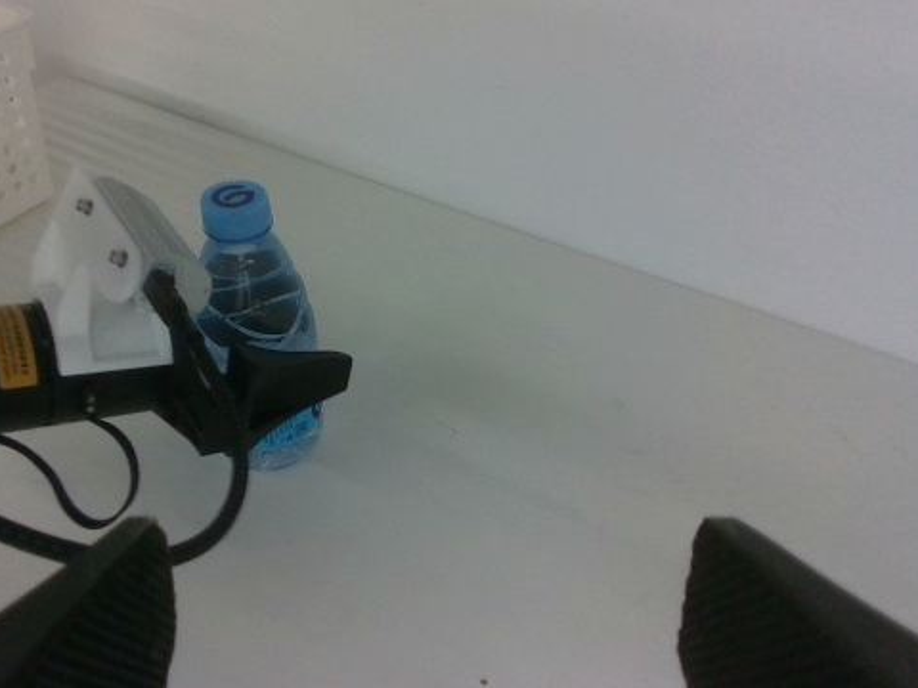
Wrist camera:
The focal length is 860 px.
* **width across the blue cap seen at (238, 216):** 3.1 centimetres
